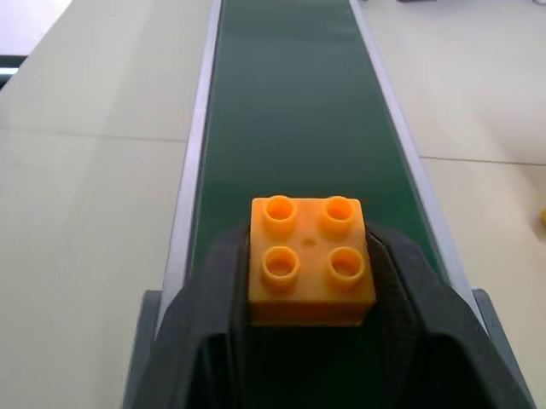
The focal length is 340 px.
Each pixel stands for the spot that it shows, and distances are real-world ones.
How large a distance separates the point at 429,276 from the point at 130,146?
0.685ft

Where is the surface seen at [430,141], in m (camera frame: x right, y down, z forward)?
(0.118, -0.048, 0.251)

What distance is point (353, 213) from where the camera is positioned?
8.9 cm

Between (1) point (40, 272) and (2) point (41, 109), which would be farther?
(2) point (41, 109)

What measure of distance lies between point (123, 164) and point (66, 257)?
0.068m

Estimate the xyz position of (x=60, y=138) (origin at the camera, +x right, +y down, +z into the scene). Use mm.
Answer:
(-143, -46, 225)

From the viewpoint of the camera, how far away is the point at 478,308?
0.092m

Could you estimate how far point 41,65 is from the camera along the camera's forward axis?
273mm

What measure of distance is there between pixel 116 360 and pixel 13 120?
0.636 feet

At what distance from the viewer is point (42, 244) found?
177mm

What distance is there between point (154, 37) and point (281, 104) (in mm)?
222

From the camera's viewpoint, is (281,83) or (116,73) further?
(116,73)

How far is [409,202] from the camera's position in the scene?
122mm

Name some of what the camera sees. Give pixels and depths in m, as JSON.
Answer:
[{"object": "block", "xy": [310, 259], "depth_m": 0.085}]

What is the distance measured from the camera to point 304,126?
14.0cm

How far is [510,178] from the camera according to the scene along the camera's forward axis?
236mm

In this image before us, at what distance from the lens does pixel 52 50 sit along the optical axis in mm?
286
